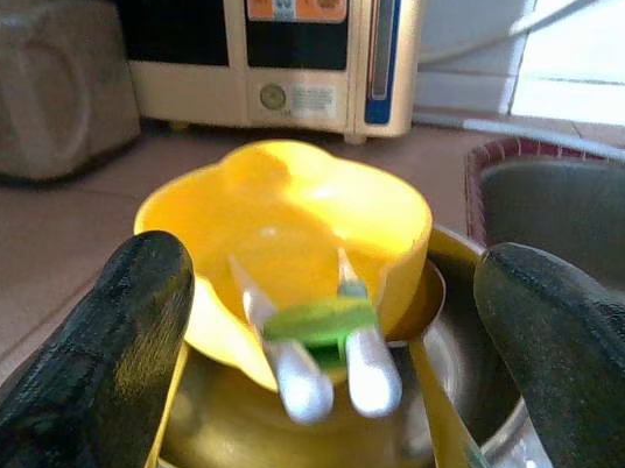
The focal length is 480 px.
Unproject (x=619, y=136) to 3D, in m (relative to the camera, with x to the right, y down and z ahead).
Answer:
(0.281, -0.089, 0.429)

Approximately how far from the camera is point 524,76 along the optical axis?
457 mm

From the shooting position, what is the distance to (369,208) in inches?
8.43

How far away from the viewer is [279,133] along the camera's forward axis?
387mm

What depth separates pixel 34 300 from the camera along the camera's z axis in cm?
22.0

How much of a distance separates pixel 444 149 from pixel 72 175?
28.7cm

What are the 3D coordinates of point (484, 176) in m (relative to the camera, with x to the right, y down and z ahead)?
(0.140, -0.047, 0.383)

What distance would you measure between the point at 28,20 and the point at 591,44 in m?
0.452

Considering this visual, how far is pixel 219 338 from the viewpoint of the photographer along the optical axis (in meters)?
0.141

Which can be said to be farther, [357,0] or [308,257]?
[357,0]

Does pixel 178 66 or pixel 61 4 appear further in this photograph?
pixel 178 66

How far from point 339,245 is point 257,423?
9.6cm

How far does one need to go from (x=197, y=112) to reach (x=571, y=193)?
32.3 centimetres

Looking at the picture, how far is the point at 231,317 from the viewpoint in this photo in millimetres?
134

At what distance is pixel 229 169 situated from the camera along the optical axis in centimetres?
22.2

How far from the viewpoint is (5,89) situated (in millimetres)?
270

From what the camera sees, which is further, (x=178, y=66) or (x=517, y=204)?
(x=517, y=204)

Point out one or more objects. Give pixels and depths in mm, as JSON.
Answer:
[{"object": "metal dish", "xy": [285, 446], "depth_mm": 144}]
